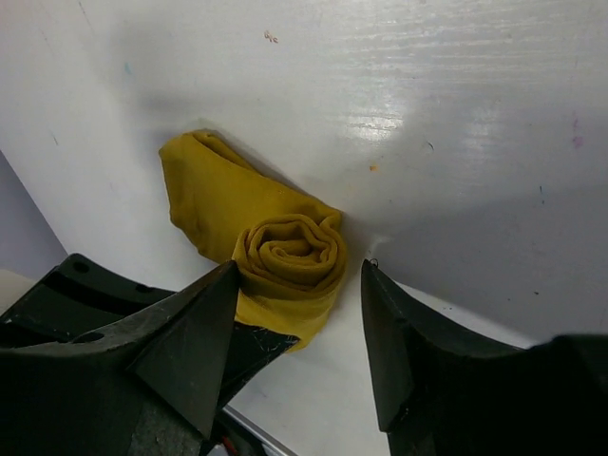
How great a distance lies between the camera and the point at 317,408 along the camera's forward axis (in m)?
0.263

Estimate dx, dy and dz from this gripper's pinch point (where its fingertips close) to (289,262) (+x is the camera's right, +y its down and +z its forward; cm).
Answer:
(-0.3, -0.5, -1.2)

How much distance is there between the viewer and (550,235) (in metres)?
0.100

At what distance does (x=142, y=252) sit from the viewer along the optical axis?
0.325 m

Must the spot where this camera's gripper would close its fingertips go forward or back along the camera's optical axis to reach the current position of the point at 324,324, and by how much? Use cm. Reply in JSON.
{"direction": "forward", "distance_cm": 3.0}

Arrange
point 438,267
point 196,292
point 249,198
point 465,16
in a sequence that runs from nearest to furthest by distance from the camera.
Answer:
point 465,16, point 196,292, point 438,267, point 249,198

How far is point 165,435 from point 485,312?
10.4cm

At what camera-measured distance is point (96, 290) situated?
180 mm

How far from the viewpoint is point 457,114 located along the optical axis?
0.324 feet

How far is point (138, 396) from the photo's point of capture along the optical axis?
65 mm

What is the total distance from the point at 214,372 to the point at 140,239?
234mm

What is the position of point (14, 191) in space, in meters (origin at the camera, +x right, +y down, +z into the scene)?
(-0.407, -0.047, 0.505)

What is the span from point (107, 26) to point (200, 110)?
67 mm

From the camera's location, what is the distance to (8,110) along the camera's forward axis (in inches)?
14.11

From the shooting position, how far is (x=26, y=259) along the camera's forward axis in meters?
0.534

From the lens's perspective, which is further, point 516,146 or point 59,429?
point 516,146

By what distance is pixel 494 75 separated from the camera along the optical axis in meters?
0.089

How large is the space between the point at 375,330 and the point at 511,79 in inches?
2.93

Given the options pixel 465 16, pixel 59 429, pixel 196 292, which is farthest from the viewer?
pixel 196 292

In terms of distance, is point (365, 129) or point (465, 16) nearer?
point (465, 16)

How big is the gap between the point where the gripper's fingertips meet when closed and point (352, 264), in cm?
2.4

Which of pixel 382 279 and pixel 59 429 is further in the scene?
pixel 382 279

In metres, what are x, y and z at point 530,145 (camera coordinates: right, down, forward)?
(0.054, -0.020, 0.092)

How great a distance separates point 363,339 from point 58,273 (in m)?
0.150

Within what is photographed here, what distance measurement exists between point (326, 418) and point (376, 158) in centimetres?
21.2

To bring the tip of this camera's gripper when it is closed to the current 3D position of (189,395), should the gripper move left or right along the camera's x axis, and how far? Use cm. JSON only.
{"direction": "left", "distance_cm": 2.5}

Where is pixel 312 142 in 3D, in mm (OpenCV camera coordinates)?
(0, -30, 136)
